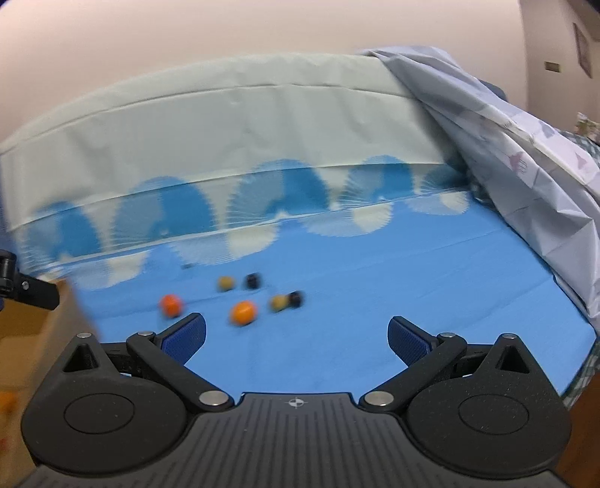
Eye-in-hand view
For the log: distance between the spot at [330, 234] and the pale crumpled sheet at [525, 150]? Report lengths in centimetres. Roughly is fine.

59 centimetres.

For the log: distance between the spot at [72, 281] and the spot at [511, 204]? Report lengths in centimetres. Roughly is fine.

117 centimetres.

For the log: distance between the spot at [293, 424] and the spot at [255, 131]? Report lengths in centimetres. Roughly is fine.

67 centimetres.

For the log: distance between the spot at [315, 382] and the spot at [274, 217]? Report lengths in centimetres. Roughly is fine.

46 centimetres.

